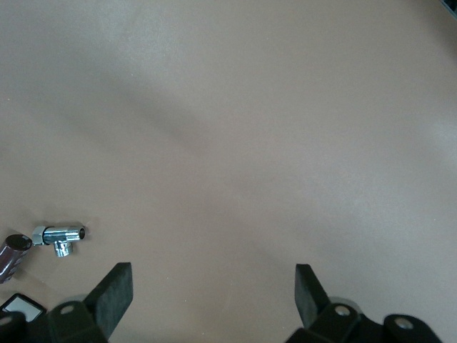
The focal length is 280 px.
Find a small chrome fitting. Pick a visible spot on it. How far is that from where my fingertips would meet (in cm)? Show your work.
Where the fingertips would meet: pixel (213, 279), depth: about 16.4 cm
Small chrome fitting: pixel (61, 237), depth: about 34.9 cm
Forward = object depth - fingertip depth = 34.9 - 16.4 = 18.5 cm
Right of the fingertips: about -20.6 cm
Down from the fingertips: about 1.8 cm
Total distance = sqrt(forward^2 + right^2 + down^2) = sqrt(18.5^2 + (-20.6)^2 + 1.8^2) = 27.7 cm
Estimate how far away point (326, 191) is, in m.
0.35
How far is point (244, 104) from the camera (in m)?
0.33
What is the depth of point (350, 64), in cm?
32.1
